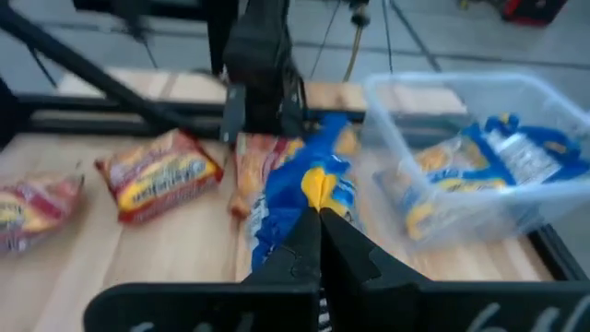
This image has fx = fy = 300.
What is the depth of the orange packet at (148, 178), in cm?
35.5
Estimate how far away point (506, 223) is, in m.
0.353
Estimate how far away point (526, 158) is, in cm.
35.6
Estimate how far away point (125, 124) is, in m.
0.450
